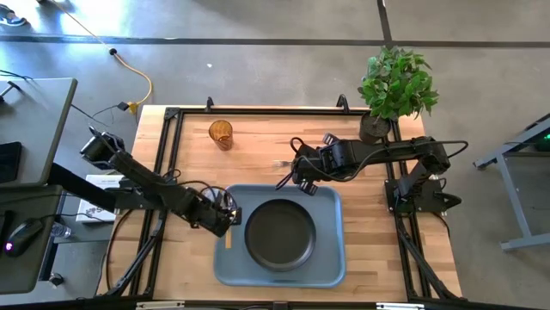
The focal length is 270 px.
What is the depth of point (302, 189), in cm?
77.0
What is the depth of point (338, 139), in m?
0.777
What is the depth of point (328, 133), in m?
0.776
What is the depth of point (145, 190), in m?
0.886
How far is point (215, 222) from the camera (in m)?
0.718
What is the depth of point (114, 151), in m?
0.716
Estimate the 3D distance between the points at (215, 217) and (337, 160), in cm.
34.8
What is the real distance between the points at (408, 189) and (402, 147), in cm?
32.3
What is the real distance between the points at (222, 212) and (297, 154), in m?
0.319
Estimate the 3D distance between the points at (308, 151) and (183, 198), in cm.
35.4
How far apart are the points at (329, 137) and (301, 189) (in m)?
0.168
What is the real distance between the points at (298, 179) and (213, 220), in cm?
25.0
